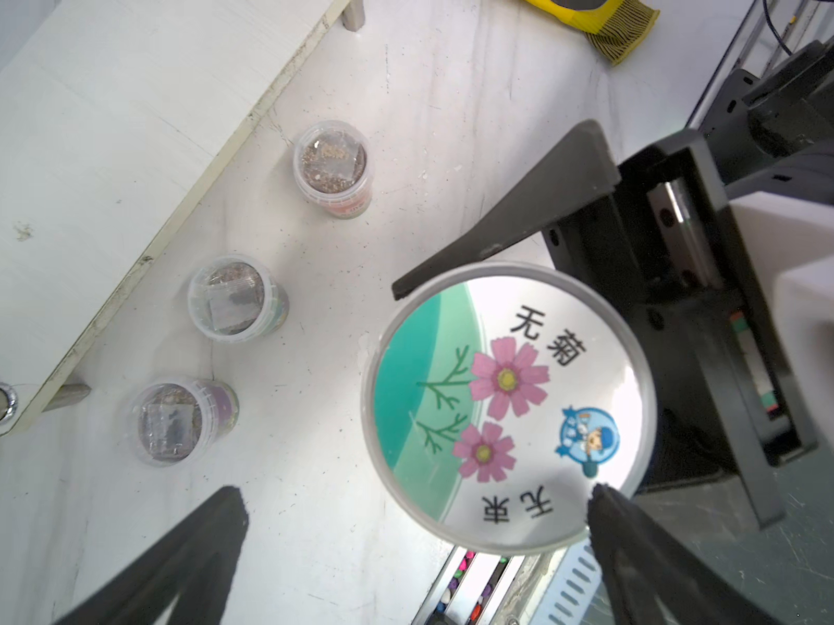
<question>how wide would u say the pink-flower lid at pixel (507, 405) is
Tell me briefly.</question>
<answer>The true width of the pink-flower lid at pixel (507, 405) is 8.2 cm.</answer>
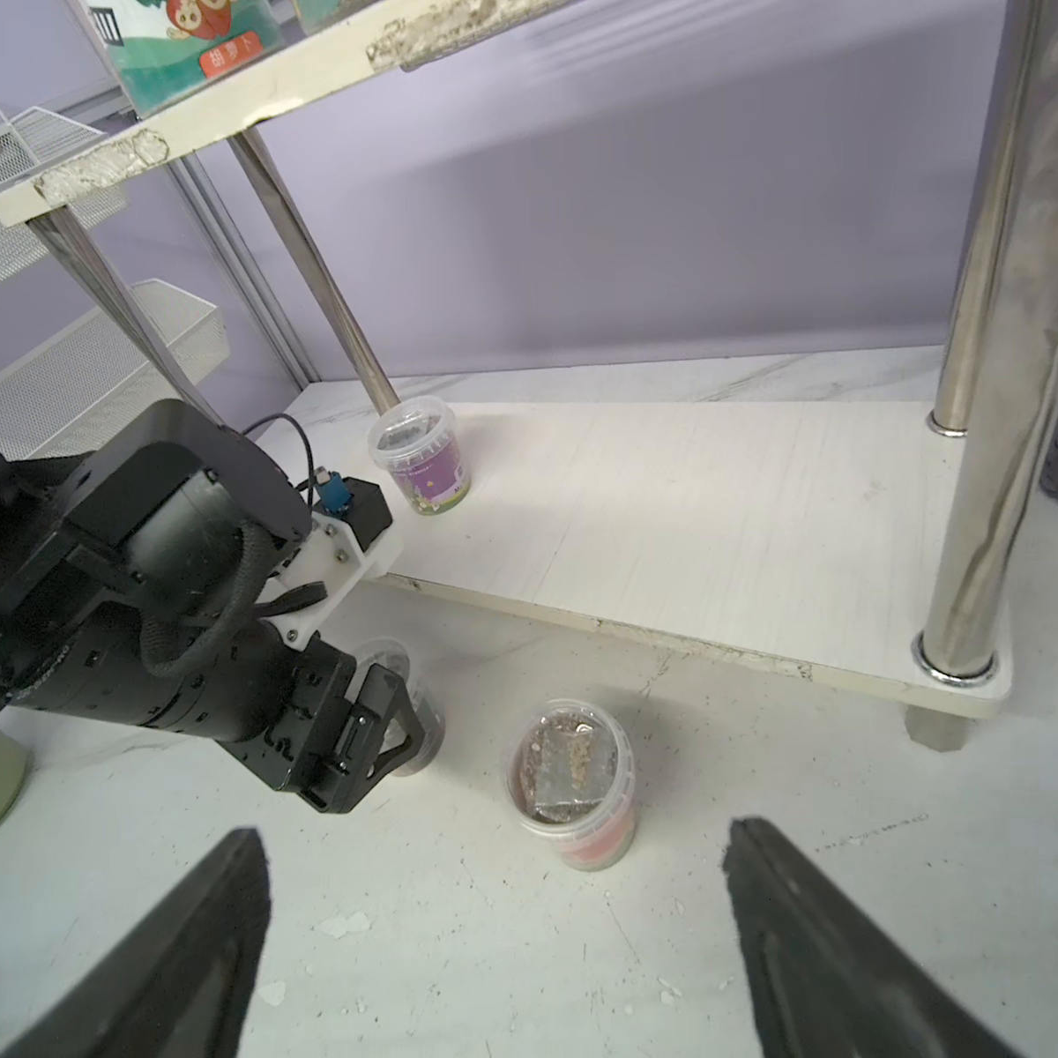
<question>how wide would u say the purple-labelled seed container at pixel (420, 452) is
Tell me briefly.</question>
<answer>The true width of the purple-labelled seed container at pixel (420, 452) is 6.1 cm.</answer>
